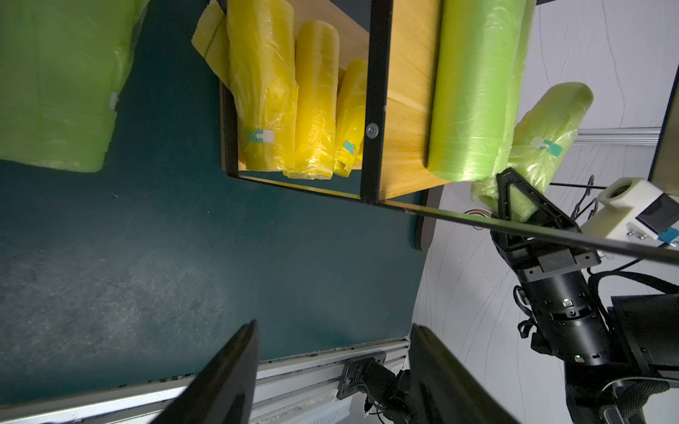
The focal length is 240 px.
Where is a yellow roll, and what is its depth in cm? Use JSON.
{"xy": [260, 21], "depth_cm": 17.6}
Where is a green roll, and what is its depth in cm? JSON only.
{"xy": [479, 24], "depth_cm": 13.0}
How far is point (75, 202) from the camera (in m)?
0.162
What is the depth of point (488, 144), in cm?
14.7
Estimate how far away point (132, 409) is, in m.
0.207
